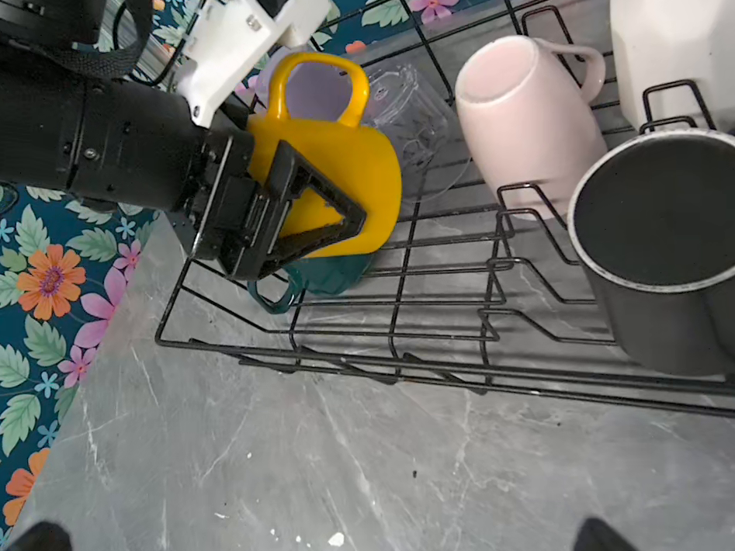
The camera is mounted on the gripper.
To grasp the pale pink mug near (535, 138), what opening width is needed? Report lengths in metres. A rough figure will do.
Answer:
0.09 m.
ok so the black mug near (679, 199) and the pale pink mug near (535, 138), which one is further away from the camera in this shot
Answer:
The pale pink mug.
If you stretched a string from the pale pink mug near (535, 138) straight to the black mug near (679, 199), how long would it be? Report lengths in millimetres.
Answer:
104 mm.
